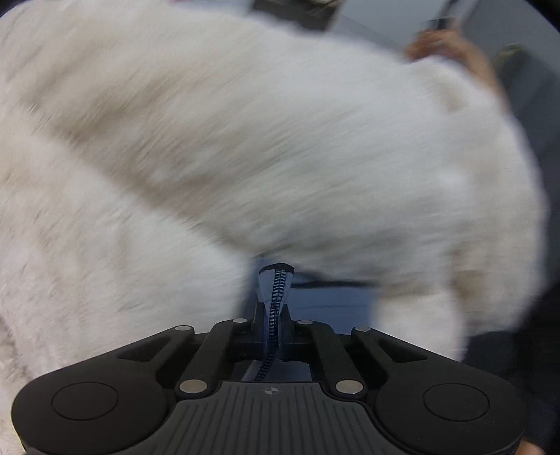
Prompt: Distance of the point at (x=102, y=260) from camera < 0.4 m? Yes or no?
Response: yes

Prompt: depth from camera for the point at (x=180, y=60)
(in meters) Reply in plain English.
Response: The camera is 0.150 m from the point at (x=180, y=60).

Prompt: How much distance separates the camera from the point at (x=160, y=65) (meters)? Reply in plain English.
Response: Roughly 0.147 m.

Prompt: Less than 0.36 m from the camera: is that where the point at (x=104, y=316) is? Yes or no?
Response: yes

Prompt: what's the real distance the point at (x=229, y=97) to the point at (x=180, y=60)
(in meters) Reply in plain English.
Response: Close to 0.054 m.

